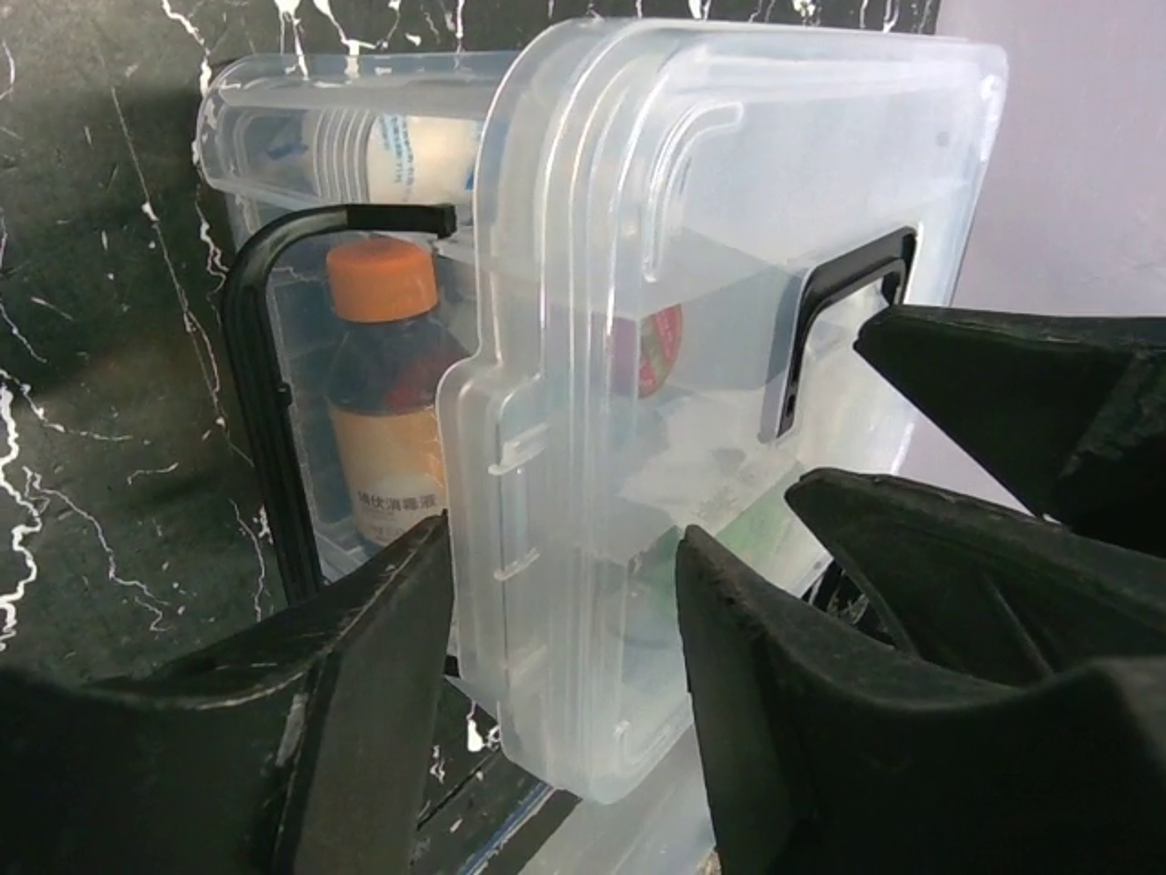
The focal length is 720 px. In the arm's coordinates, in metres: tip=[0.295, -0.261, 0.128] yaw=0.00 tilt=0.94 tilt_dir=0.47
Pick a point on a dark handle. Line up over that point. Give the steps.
Dark handle: pixel (252, 319)
Where the gripper would land: (561, 533)
Offset right in the picture ~ -0.035 m
Offset up in the picture ~ 0.047 m
Picture right, in the arm's axes = (cos(yaw), sin(yaw)) = (cos(0.00), sin(0.00)) = (1.000, 0.000)
Picture up, in the arm's axes = (-sin(yaw), cos(yaw)) = (0.000, 1.000)
Move = offset right * picture right + offset up * picture up = -0.035 * (1.000, 0.000) + 0.047 * (0.000, 1.000) = (-0.035, 0.047) m
Target = tip + move = (0.295, -0.261) + (-0.035, 0.047) = (0.260, -0.214) m
Distance to move = sqrt((-0.035)**2 + 0.047**2) = 0.059 m
Lined up before the move (within 0.02 m)? 0.059 >= 0.02, so no
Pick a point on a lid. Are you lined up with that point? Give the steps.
Lid: pixel (705, 195)
Where the gripper would land: (561, 533)
Offset right in the picture ~ 0.014 m
Offset up in the picture ~ 0.068 m
Picture right, in the arm's axes = (cos(yaw), sin(yaw)) = (cos(0.00), sin(0.00)) = (1.000, 0.000)
Picture up, in the arm's axes = (-sin(yaw), cos(yaw)) = (0.000, 1.000)
Move = offset right * picture right + offset up * picture up = 0.014 * (1.000, 0.000) + 0.068 * (0.000, 1.000) = (0.014, 0.068) m
Target = tip + move = (0.295, -0.261) + (0.014, 0.068) = (0.309, -0.193) m
Distance to move = sqrt(0.014**2 + 0.068**2) = 0.069 m
Lined up (within 0.02 m)? 0.069 >= 0.02, so no
